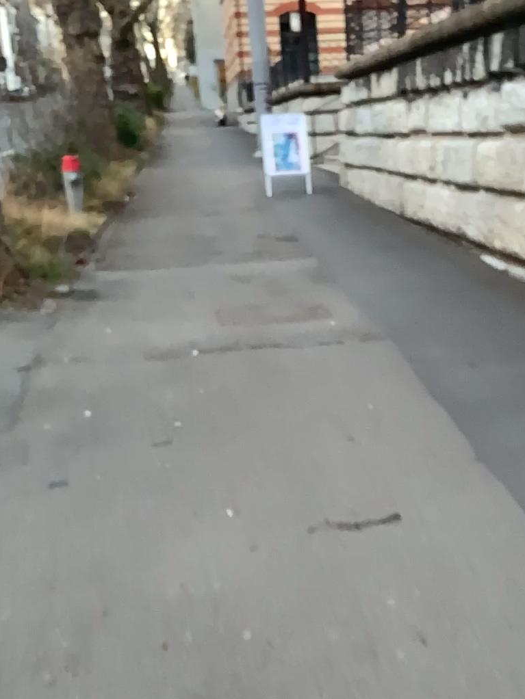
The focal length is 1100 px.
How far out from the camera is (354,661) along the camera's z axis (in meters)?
2.85

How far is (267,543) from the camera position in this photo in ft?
11.9

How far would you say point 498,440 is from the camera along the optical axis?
445 centimetres

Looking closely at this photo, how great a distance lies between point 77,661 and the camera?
2994mm

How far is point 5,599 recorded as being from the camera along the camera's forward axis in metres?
3.43

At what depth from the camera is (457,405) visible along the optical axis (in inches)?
194

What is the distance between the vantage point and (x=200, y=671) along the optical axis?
2870 mm

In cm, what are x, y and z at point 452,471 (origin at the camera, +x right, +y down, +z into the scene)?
(72, 47, 414)

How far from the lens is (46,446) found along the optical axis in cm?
485

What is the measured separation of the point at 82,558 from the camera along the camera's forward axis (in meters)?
3.67
